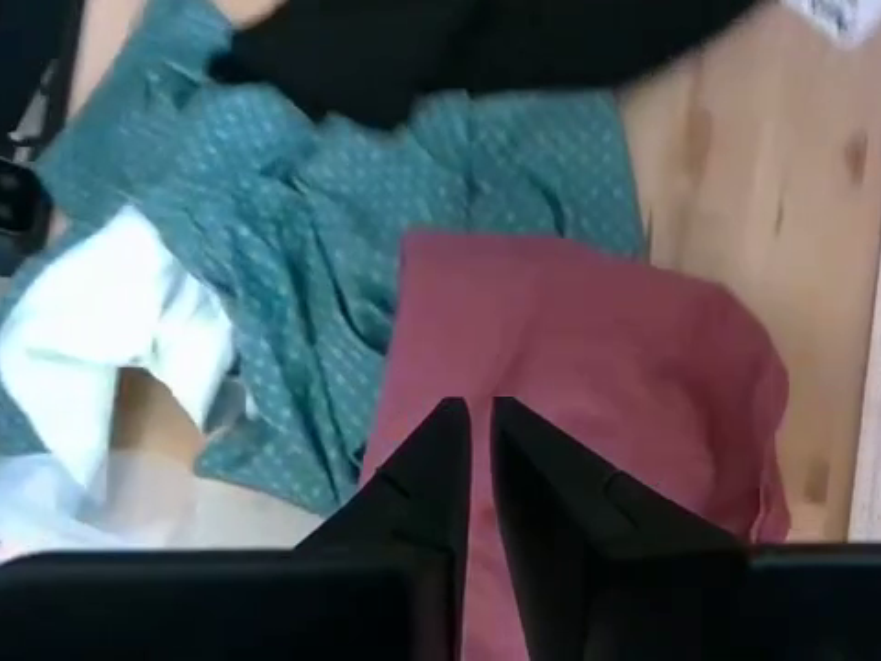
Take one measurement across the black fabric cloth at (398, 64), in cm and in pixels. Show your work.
Physical size: about 22.5 cm
Edge pixels: (211, 64), (665, 64)
Size in pixels = 665 - 211 = 454 px
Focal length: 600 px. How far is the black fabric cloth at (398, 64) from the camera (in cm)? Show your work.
Depth = focal length * physical size / size in pixels = 600 * 22.5 / 454 = 29.7 cm
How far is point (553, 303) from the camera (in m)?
0.219
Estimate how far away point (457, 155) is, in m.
0.266
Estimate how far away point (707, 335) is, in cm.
24.8
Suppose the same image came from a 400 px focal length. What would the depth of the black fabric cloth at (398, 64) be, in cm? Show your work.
Depth = focal length * physical size / size in pixels = 400 * 22.5 / 454 = 19.8 cm
